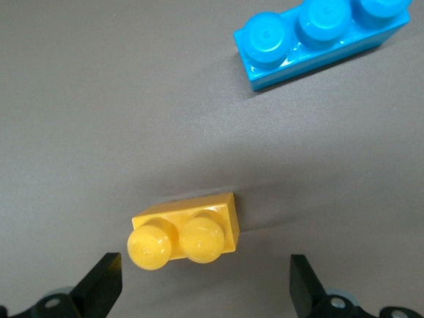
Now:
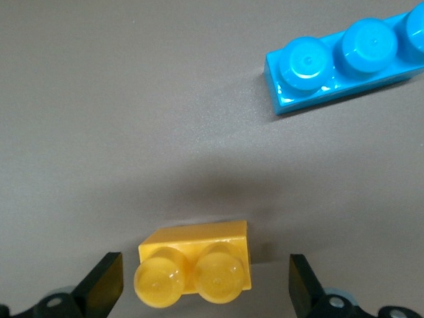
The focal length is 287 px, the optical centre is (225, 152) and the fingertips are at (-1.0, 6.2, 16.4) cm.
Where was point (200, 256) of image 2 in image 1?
[185, 223]
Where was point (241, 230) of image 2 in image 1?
[225, 199]
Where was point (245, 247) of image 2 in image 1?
[226, 213]
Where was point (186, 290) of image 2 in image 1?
[175, 254]
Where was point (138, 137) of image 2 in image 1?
[128, 122]
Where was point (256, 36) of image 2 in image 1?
[230, 17]
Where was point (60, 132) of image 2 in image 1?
[58, 123]
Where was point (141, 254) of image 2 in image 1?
[135, 224]
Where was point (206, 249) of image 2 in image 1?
[191, 216]
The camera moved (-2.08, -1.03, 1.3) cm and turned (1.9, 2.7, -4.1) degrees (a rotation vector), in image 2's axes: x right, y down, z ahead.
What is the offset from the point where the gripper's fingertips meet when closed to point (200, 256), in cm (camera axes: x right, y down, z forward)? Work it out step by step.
Match in image 1: (185, 223)
Lens distortion: small
With the camera's turn undone = (185, 223) rotated by (-1.9, -2.7, 4.1) degrees = (165, 230)
Shift in x = 165 - 200 = -35 px
Pixels from centre = 165 - 225 = -60 px
Depth = (focal length * move right - pixels from centre * move ahead) / shift = (287 * (-2.08) - (-60) * 1.3) / (-35) = (-596.96 - (-78)) / (-35) = -518.96 / (-35) = 14.8 cm
Right of the camera = (x - centre x) * depth / focal length = (200 - 225) * 14.8 / 287 = -1.3 cm
Down from the camera = (y - centre y) * depth / focal length = (256 - 152) * 14.8 / 287 = 5.4 cm
From the fingertips = (right, down, depth) - fingertips = (-1.3, 5.4, 14.8) - (-1.0, 6.2, 16.4) = (-0.3, -0.8, -1.6) cm
Would the fingertips close on that exact spot? yes
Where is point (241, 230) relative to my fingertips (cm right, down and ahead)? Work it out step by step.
Match in image 1: (225, 199)
Lens distortion: small
With the camera's turn undone = (225, 199) rotated by (-1.9, -2.7, 4.1) degrees = (208, 208)
Shift in x = 208 - 241 = -33 px
Pixels from centre = 208 - 225 = -17 px
Depth = (focal length * move right - pixels from centre * move ahead) / shift = (287 * (-2.08) - (-17) * 1.3) / (-33) = (-596.96 - (-22.1)) / (-33) = -574.86 / (-33) = 17.4 cm
Right of the camera = (x - centre x) * depth / focal length = (241 - 225) * 17.4 / 287 = 1.0 cm
Down from the camera = (y - centre y) * depth / focal length = (230 - 152) * 17.4 / 287 = 4.7 cm
From the fingertips = (right, down, depth) - fingertips = (1.0, 4.7, 17.4) - (-1.0, 6.2, 16.4) = (2.0, -1.5, 1.0) cm
Would the fingertips close on that exact spot? maybe
